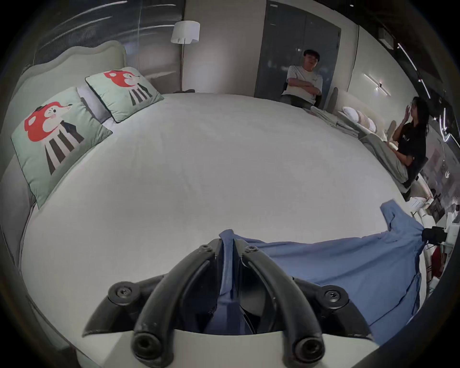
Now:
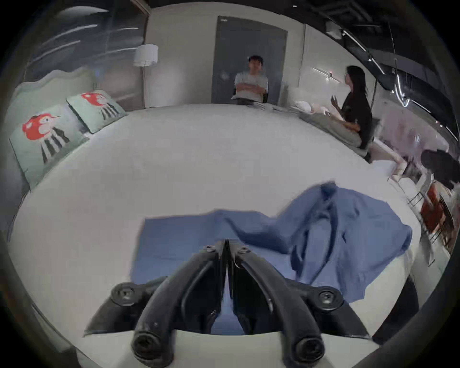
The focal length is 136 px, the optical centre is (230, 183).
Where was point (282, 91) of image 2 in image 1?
[331, 92]
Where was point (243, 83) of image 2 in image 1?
[296, 79]
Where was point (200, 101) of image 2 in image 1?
[243, 88]
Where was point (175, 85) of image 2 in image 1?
[217, 67]
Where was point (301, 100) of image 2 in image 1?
[349, 106]
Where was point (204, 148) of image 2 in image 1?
[298, 219]
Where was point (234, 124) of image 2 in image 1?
[312, 153]
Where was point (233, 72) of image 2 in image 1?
[282, 63]
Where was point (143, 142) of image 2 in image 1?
[196, 175]
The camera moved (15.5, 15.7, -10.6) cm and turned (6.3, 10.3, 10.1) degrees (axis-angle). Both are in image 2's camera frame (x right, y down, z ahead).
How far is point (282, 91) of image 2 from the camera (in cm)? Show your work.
Same point in image 1: (331, 92)
Lens distortion: too large to triangulate
Depth by eye ≈ 237.9 cm
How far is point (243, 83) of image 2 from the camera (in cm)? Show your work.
Same point in image 1: (296, 79)
Lens distortion: too large to triangulate
Depth by eye ≈ 143.6 cm
